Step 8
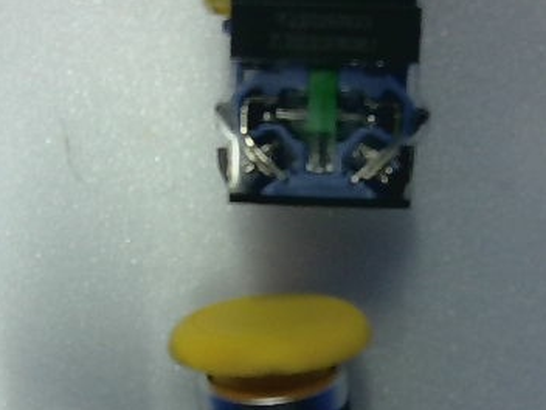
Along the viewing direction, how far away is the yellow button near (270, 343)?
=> Depth: 13.8cm.
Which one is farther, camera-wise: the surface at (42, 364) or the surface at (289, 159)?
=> It's the surface at (42, 364).
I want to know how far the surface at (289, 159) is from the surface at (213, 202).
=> Roughly 3.7cm in a straight line.
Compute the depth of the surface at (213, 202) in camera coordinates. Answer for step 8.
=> It's 16.4cm away.
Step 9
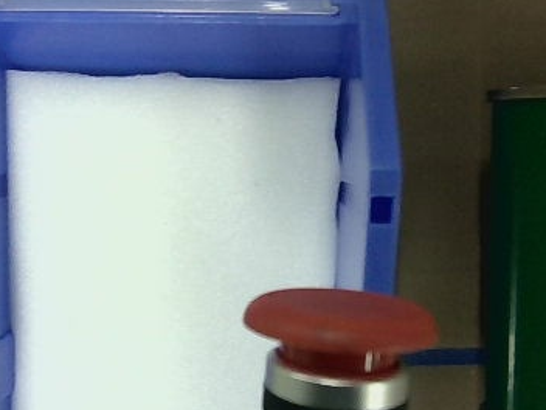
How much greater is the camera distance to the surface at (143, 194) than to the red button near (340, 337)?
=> Around 23.8cm, I think.
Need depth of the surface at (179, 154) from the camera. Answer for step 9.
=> Looks like 38.5cm.
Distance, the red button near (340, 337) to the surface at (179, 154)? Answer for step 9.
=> That's roughly 25.1cm.
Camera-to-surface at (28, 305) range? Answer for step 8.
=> The surface at (28, 305) sits about 16.5cm away.
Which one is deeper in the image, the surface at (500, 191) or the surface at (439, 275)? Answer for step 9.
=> The surface at (439, 275) is further.
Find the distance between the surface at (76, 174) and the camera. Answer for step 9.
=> About 38.7cm.
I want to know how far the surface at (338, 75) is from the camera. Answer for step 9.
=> That's 37.7cm.
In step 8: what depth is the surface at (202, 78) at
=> Depth: 16.3cm.
